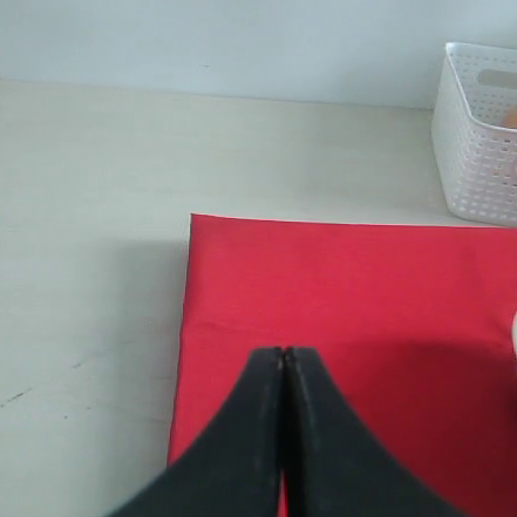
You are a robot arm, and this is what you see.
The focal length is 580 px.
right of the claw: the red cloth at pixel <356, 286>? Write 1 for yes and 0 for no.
1

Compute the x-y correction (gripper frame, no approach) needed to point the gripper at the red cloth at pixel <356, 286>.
right 4.8 cm / down 9.4 cm

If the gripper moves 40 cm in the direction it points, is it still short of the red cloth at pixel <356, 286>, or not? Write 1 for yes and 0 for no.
0

